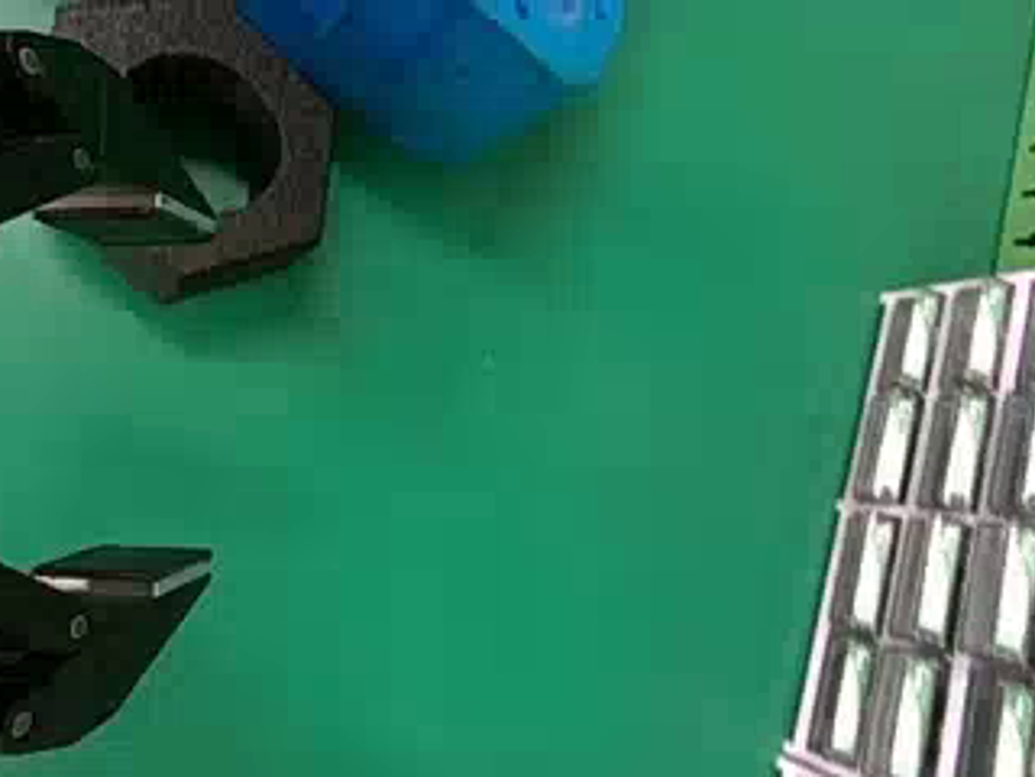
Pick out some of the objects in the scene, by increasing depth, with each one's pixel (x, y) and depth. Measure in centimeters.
- black hexagonal nut: [166, 50]; 22.0 cm
- blue plastic part: [444, 79]; 25.3 cm

